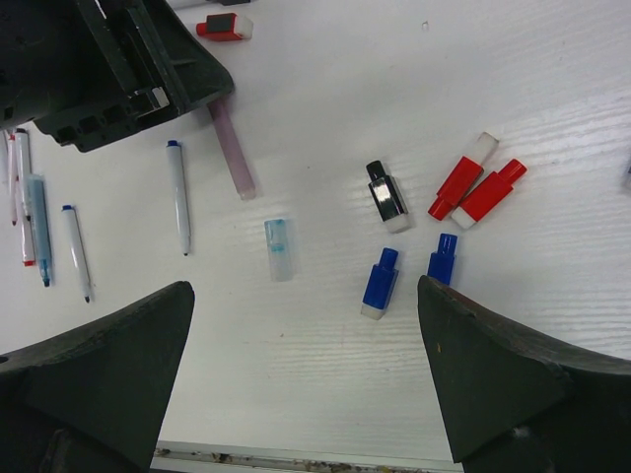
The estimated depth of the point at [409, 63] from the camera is 21.2 cm.
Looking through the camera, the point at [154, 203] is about 30.1 cm away.
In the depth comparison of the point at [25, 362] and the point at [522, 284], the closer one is the point at [25, 362].
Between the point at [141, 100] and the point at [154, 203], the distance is 13.6 cm.
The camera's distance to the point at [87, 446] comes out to 8.2 cm.
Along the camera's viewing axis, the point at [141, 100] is 17.8 cm out.
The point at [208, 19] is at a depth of 25.6 cm.
